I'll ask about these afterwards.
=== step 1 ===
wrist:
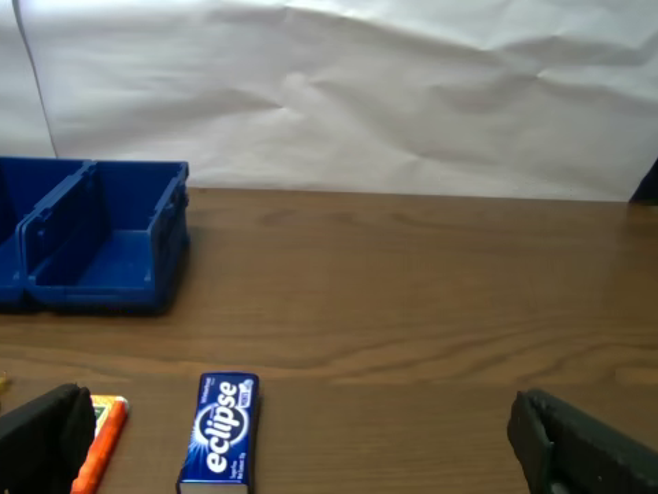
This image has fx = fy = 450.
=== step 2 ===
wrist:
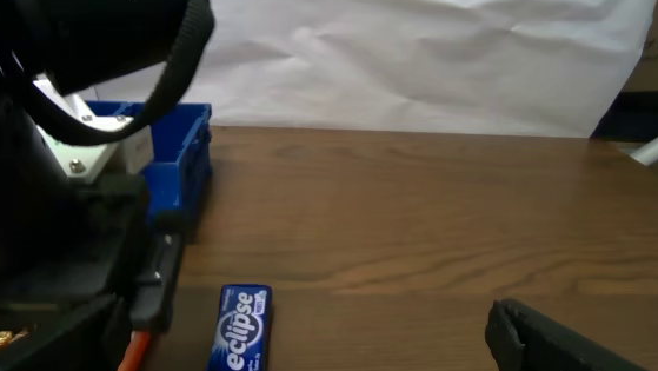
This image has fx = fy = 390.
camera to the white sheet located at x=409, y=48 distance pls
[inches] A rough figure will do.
22 inches
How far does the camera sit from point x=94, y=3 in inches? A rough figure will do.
4 inches
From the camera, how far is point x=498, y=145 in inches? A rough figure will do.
24 inches
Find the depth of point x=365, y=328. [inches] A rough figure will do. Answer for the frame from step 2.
12 inches
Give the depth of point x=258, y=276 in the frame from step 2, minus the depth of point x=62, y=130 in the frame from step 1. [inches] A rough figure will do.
-8 inches
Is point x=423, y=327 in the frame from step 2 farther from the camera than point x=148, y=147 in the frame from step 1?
nope
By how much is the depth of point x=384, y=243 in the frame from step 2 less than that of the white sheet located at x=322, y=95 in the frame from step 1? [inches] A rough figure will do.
6 inches
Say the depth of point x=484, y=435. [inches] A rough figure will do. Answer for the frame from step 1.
12 inches
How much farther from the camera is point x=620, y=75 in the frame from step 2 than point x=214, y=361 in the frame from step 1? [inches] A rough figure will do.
11 inches
